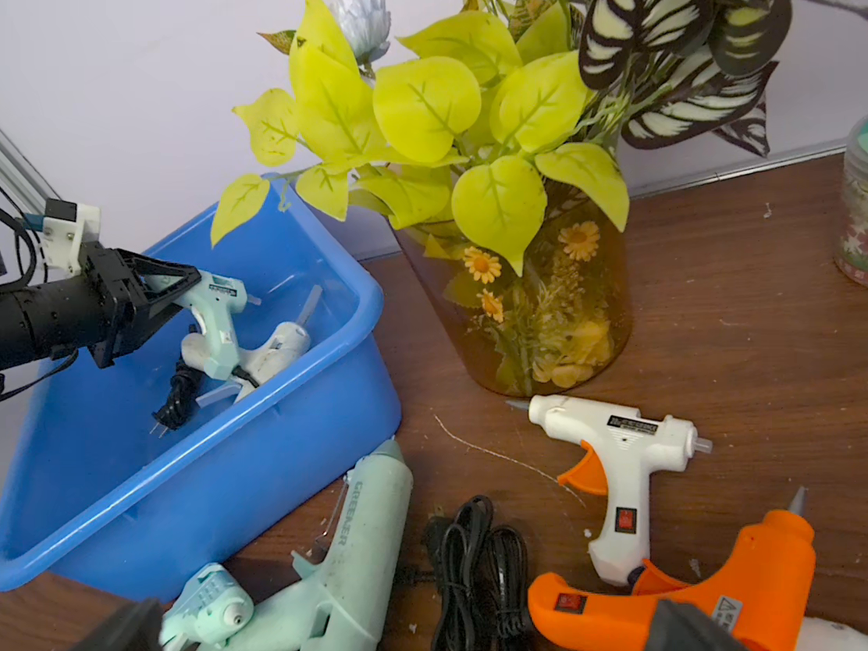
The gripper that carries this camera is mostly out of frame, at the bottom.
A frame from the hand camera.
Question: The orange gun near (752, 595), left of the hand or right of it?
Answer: right

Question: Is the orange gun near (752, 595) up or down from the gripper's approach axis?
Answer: down

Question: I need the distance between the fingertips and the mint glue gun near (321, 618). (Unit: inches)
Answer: 9 inches

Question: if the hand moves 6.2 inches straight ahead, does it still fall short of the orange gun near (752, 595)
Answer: no

